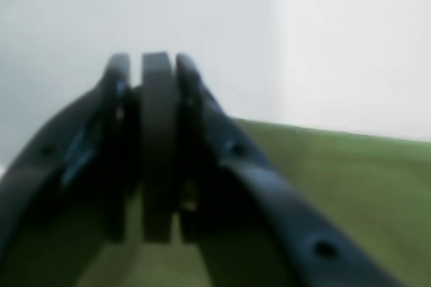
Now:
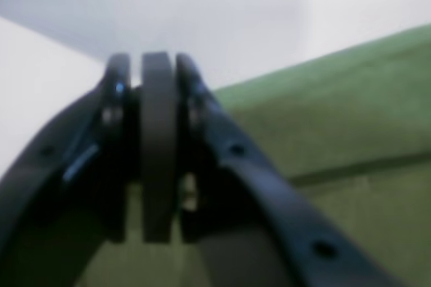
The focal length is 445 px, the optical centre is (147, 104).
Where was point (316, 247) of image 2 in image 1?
on the gripper
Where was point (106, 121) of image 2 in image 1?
on the gripper
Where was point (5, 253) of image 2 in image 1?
on the gripper
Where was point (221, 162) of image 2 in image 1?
on the gripper
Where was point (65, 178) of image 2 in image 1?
on the gripper
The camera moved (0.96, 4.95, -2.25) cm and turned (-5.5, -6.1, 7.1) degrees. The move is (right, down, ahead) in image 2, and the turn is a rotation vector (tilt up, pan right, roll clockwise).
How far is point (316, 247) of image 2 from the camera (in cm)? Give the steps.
In image 1: it moves with the camera, so can't triangulate
Estimated depth ≈ 6.4 cm
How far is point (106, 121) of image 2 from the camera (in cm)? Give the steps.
In image 1: it moves with the camera, so can't triangulate
Estimated depth ≈ 9.6 cm
